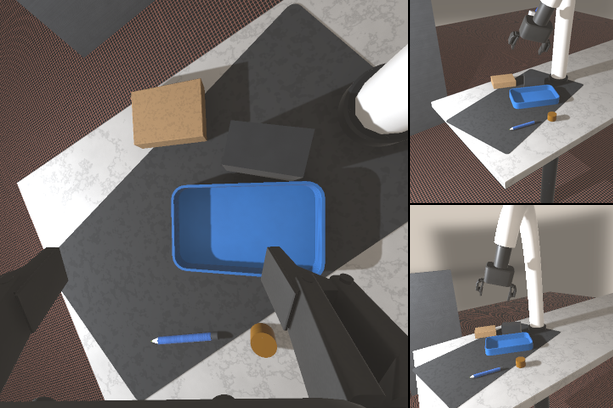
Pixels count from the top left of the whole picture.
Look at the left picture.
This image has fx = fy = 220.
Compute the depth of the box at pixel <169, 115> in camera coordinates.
About 12 inches.

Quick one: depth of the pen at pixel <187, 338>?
About 13 inches.

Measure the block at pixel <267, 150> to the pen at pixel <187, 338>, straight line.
About 11 inches.

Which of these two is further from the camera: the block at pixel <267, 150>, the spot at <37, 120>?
The spot at <37, 120>.

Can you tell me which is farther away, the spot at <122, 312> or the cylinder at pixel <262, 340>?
The spot at <122, 312>.

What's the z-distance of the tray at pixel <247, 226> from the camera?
About 12 inches.

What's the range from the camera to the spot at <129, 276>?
About 14 inches.

